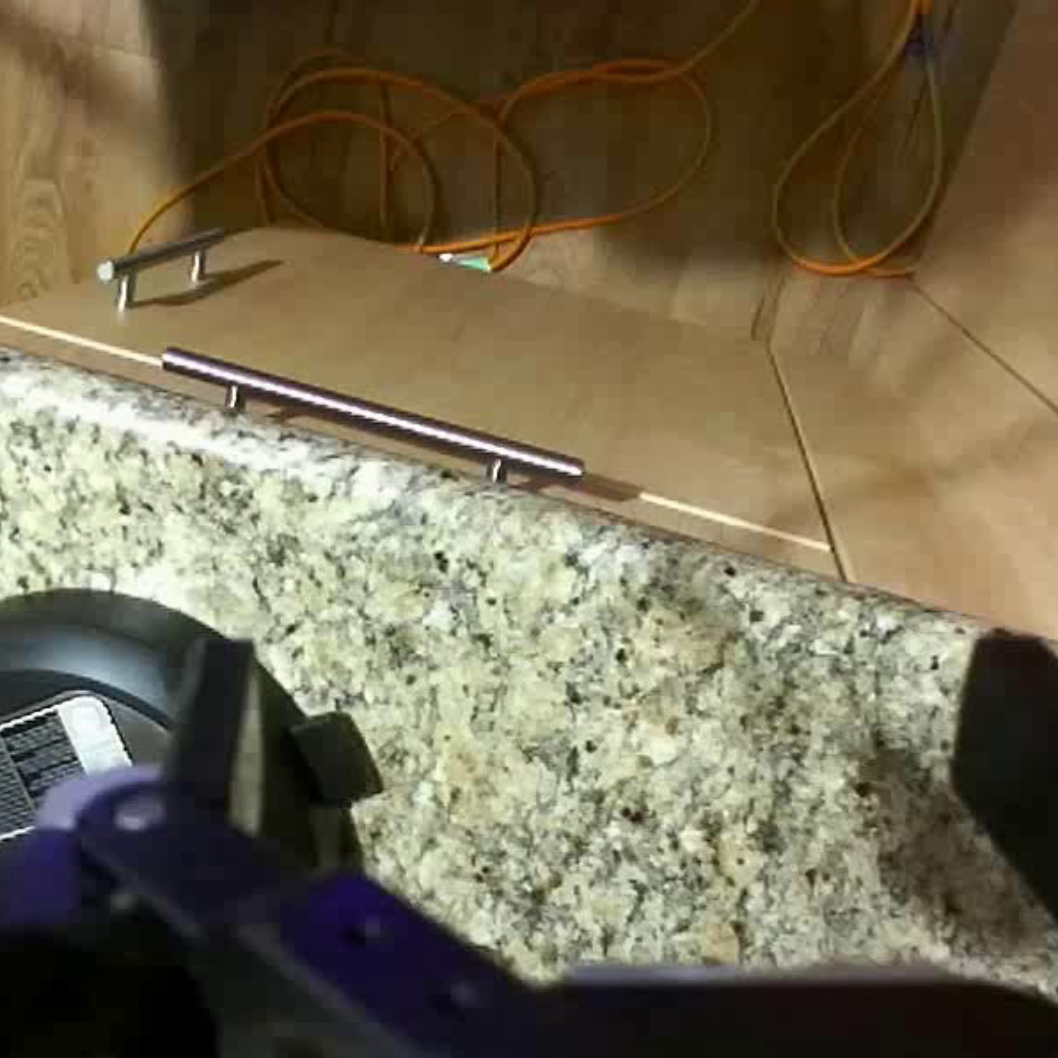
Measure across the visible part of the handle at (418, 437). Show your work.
Physical span ≈ 19.5 cm
Edge pixels: (162, 367), (569, 479)
Apparent span = √((569 - 162)² + (479 - 367)²) = 422 px
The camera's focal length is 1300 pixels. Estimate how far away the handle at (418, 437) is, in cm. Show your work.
Depth = focal length · physical span / apparent span = 1300 · 19.5 / 422 = 60.1 cm
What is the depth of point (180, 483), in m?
0.53
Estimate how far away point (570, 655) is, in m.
0.52
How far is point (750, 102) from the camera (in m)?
1.23
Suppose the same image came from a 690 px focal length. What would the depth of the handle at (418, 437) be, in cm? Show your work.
Depth = focal length · physical span / apparent span = 690 · 19.5 / 422 = 31.9 cm
